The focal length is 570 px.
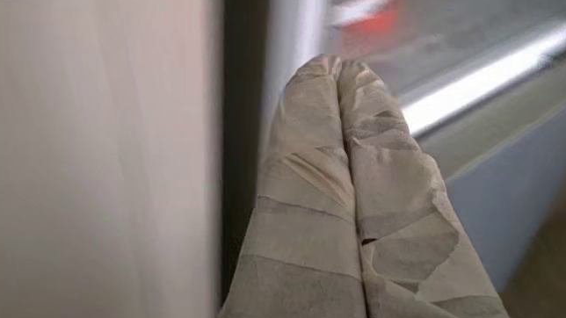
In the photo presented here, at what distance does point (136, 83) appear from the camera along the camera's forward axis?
0.354 meters

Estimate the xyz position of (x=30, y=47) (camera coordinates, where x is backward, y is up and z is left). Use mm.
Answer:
(-292, 58, 131)

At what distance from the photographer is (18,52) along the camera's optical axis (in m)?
0.289

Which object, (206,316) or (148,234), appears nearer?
(148,234)

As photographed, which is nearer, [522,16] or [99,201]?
[99,201]

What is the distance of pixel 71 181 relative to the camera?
14.27 inches

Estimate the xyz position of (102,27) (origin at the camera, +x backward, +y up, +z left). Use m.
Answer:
(-0.315, 0.074, 0.101)

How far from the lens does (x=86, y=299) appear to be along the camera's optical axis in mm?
437

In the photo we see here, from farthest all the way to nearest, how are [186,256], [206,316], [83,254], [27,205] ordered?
[206,316], [186,256], [83,254], [27,205]

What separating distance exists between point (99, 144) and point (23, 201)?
5.5 cm

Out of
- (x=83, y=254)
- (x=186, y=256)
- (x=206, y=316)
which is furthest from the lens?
(x=206, y=316)

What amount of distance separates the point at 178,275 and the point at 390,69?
0.885ft

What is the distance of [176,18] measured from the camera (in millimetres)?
347

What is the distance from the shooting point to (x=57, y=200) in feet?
1.193

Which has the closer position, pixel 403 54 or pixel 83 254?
pixel 83 254

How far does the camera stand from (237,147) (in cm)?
47.3

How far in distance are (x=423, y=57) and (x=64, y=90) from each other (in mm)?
354

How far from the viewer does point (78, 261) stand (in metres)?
0.408

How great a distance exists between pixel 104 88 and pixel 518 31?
0.512 metres

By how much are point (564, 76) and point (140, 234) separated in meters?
0.600

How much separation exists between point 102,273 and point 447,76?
394 millimetres

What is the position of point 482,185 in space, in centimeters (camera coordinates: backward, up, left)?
(-65.9, -3.0, -23.0)

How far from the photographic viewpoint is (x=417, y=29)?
52.1 centimetres
